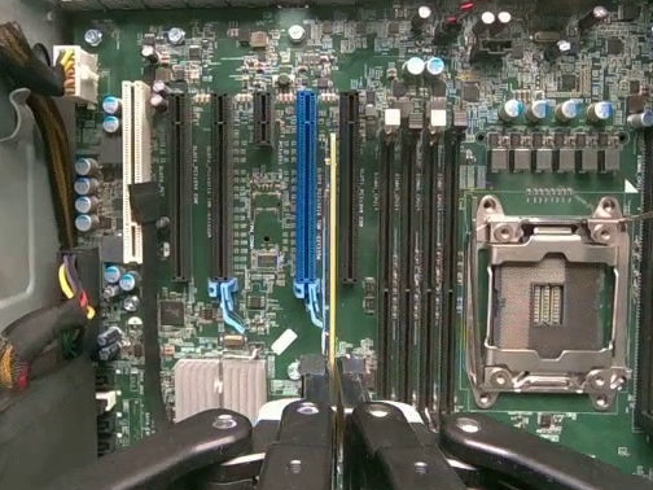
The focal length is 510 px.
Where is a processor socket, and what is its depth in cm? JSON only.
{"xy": [547, 283], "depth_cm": 24.1}
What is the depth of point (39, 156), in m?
0.235
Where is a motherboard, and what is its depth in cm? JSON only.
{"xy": [403, 191], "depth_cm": 24.1}
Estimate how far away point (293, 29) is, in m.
0.243
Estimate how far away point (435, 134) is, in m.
0.239
